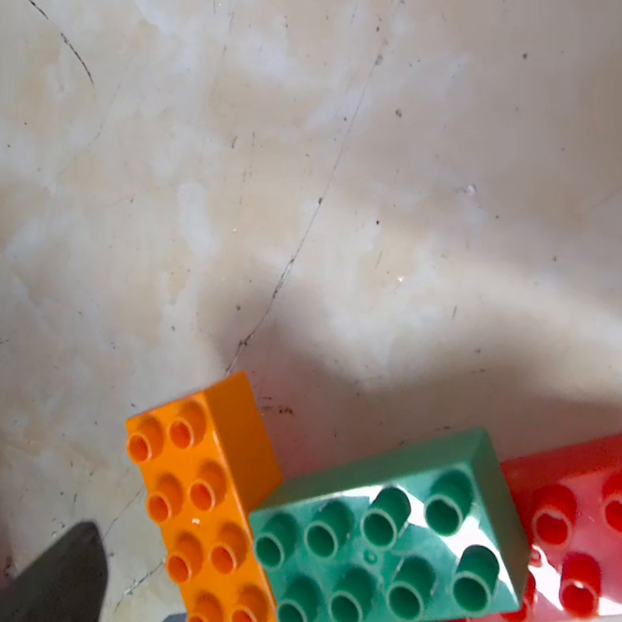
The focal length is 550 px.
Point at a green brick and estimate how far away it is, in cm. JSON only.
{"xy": [389, 539], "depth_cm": 12.6}
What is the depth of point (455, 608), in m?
0.123
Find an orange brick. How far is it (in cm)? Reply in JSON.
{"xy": [203, 457], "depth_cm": 14.9}
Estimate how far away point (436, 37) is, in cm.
15.4
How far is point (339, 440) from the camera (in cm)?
17.7
